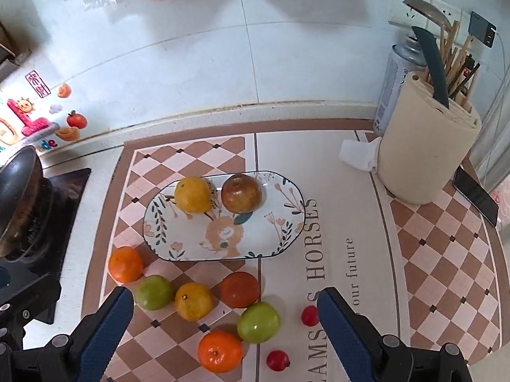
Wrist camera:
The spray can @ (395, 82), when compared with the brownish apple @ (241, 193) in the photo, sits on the right.
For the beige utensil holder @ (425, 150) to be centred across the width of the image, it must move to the left.
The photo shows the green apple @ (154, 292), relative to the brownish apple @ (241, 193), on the left.
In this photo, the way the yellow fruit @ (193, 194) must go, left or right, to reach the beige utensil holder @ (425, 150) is right.
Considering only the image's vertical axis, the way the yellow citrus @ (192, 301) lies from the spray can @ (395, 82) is down.
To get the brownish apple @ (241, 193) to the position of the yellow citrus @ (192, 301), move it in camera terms 69 mm left, 149 mm down and 50 mm back.
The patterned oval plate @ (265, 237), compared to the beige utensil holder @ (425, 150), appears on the left side in the image.
